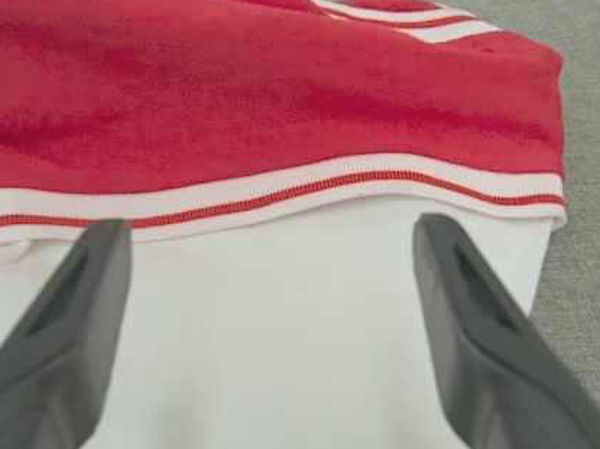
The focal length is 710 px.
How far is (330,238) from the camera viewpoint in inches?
7.98

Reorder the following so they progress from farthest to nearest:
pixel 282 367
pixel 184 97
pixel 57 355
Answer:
pixel 184 97 > pixel 282 367 > pixel 57 355

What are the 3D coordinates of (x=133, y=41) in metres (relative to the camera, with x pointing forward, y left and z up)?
(0.203, 0.048, 0.053)

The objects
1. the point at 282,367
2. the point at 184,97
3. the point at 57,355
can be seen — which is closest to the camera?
the point at 57,355

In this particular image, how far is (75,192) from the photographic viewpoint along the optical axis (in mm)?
203

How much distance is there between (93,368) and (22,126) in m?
0.135

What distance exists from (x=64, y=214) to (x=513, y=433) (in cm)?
15.3

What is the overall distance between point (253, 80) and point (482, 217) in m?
0.078

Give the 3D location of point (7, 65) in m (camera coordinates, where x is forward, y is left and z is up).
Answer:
(0.205, 0.085, 0.047)

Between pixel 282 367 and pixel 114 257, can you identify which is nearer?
pixel 114 257

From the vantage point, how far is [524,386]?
79 mm

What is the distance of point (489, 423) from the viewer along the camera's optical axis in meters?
0.082

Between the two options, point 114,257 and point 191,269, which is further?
point 191,269

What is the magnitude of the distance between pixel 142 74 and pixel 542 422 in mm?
164

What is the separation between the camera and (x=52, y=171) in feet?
0.675

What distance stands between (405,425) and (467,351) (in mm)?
86

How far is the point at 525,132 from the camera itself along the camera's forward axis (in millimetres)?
214

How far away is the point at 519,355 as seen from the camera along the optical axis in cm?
8.3

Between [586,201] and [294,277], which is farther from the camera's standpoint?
[586,201]

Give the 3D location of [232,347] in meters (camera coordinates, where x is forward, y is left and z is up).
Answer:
(0.180, 0.017, -0.031)

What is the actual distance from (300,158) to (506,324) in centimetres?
13.0

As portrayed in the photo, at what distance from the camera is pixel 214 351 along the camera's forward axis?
0.587ft

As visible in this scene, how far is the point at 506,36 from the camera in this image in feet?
0.760
